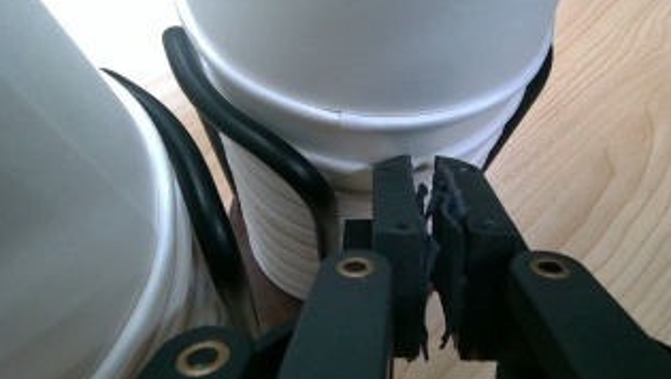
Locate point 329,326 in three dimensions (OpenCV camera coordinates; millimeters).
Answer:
(-1, 18, 60)

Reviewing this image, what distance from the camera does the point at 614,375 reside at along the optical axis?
0.049 metres

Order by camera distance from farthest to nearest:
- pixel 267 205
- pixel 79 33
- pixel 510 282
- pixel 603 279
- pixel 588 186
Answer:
pixel 79 33, pixel 588 186, pixel 603 279, pixel 267 205, pixel 510 282

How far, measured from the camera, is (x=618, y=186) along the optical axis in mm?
251

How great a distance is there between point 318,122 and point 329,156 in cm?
1.1

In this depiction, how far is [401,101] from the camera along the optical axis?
0.263ft

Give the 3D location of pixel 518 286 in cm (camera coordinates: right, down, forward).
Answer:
(2.8, 1.5, 6.7)

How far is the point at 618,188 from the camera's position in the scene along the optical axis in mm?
250

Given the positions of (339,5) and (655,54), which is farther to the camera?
(655,54)

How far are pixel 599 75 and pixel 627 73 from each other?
0.022m

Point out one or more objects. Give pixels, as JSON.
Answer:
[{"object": "black wire holder", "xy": [246, 135]}]

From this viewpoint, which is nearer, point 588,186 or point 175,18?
point 588,186

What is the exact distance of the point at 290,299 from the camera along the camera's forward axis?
0.202 meters

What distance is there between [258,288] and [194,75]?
0.422 feet

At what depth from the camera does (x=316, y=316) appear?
0.062m

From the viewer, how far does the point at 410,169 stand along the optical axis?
0.090m

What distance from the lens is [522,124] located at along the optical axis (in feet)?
0.885

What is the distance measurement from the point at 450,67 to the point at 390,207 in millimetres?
26
